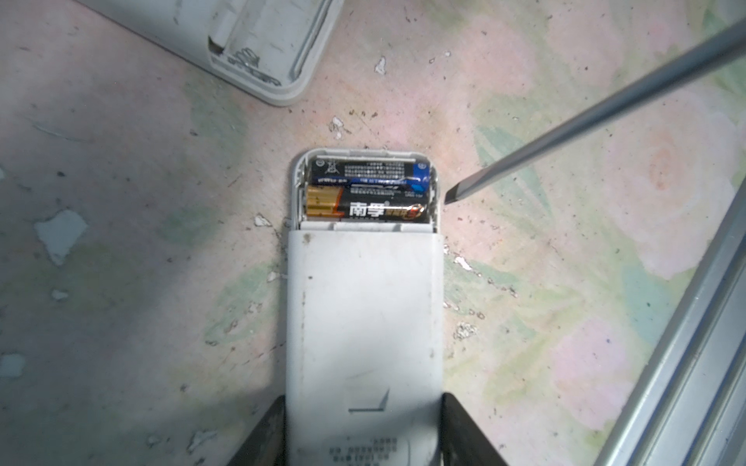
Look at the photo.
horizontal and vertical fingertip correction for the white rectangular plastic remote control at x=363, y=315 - 0.1 cm to the right, then 3.3 cm up.
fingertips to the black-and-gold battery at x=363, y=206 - 0.1 cm to the right, then 6.1 cm up, then 2.8 cm forward.
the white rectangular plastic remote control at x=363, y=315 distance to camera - 8.6 cm.
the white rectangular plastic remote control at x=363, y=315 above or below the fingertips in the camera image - Above.
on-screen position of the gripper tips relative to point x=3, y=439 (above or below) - Above.
